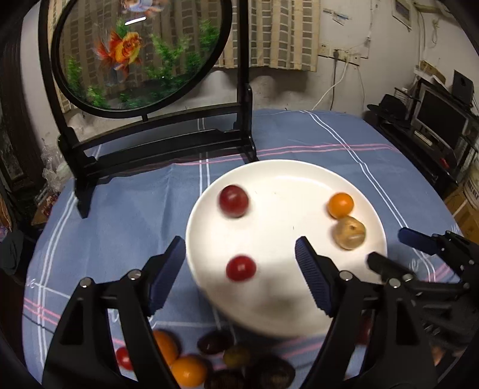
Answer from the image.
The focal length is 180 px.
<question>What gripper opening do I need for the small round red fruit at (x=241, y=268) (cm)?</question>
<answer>The small round red fruit at (x=241, y=268): about 3.1 centimetres.</answer>
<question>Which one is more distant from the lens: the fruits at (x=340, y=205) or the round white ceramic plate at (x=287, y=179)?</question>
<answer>It would be the round white ceramic plate.</answer>
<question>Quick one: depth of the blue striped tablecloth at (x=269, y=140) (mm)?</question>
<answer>I'd say 377 millimetres.</answer>
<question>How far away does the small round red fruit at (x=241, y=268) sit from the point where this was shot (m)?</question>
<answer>Maybe 0.172 metres.</answer>
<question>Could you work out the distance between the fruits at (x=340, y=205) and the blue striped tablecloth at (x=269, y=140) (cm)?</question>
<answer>Somewhere around 21.2 centimetres.</answer>
